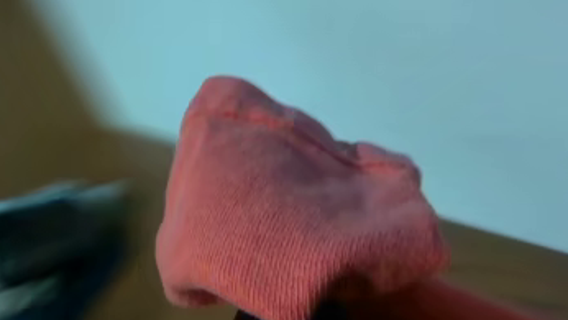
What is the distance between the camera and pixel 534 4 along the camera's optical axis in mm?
463

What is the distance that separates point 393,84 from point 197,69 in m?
0.380

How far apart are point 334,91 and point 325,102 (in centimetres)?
3.1

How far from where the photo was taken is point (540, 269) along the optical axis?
60.7 cm

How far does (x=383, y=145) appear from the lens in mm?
718

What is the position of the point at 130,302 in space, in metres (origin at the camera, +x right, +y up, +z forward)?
(-0.223, -0.207, 0.789)

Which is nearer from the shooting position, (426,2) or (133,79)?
(426,2)

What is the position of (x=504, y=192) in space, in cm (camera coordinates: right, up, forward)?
(25.8, -3.8, 62.2)

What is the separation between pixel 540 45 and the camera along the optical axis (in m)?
0.482

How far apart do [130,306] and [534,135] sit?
0.585m

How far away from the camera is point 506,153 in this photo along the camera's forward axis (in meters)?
0.584

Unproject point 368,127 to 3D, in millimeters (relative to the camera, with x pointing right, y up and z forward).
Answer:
(114, 45, 718)

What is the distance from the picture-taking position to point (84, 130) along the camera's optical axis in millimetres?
1084

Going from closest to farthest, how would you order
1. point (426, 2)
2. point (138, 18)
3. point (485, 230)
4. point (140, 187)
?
1. point (426, 2)
2. point (485, 230)
3. point (138, 18)
4. point (140, 187)

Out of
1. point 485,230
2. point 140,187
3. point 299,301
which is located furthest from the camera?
point 140,187

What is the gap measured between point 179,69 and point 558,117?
1.971 ft

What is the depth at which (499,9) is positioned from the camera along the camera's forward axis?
488 millimetres

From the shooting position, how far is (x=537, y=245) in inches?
25.01

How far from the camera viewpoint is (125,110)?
1.050 metres

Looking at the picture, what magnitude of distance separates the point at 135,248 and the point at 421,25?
565 millimetres

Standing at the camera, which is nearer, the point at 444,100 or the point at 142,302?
the point at 444,100

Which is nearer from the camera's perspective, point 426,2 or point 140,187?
point 426,2

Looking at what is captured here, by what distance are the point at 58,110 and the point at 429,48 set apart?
762 mm
